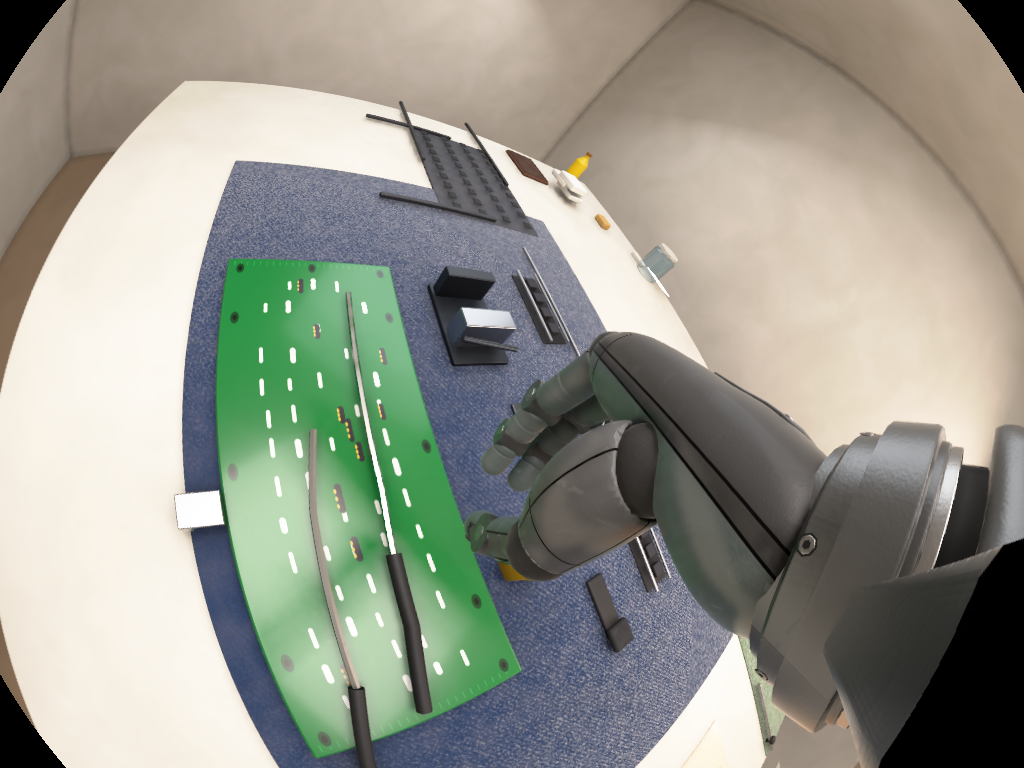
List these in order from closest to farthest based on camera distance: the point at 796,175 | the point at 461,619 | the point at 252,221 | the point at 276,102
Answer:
1. the point at 461,619
2. the point at 252,221
3. the point at 276,102
4. the point at 796,175

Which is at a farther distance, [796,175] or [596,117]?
[596,117]

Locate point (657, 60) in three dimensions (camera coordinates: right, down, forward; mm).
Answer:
(1009, -2243, 1580)

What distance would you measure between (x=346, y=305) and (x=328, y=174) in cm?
42.6

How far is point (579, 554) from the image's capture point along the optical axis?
0.314ft

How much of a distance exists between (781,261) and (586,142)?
1644 millimetres

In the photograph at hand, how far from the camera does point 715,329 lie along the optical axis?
1.661 metres

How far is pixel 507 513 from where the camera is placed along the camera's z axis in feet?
1.663

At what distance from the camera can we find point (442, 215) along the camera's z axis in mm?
804

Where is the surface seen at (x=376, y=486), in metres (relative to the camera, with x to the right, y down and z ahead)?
(-0.170, 0.129, 0.411)

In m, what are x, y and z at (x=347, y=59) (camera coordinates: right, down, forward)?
(-0.941, -1.857, 1.263)

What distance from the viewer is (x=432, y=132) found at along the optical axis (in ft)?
3.412

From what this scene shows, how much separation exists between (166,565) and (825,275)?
2.209m

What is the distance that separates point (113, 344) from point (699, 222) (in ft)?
7.479

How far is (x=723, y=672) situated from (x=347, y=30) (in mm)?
3072

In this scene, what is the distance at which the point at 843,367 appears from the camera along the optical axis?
44.74 inches

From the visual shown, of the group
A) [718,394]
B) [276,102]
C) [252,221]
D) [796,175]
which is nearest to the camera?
[718,394]

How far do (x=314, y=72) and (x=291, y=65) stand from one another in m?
0.155

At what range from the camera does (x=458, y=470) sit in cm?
49.9

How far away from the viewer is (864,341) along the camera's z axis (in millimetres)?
1040

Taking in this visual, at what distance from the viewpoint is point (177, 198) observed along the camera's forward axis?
39.7cm

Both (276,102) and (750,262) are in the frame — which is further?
(750,262)

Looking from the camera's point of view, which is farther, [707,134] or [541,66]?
[541,66]
